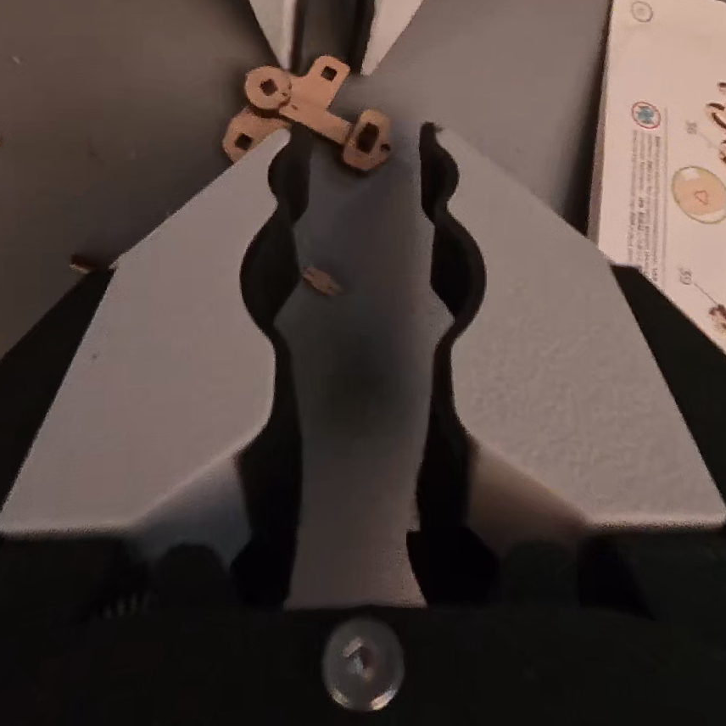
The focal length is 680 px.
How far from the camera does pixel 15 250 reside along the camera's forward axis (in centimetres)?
14.7

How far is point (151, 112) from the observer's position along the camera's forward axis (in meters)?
0.150

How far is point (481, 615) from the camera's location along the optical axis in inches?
2.38

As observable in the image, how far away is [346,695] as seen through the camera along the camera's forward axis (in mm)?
60

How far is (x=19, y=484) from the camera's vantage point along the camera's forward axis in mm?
73

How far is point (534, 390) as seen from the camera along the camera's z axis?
79 mm
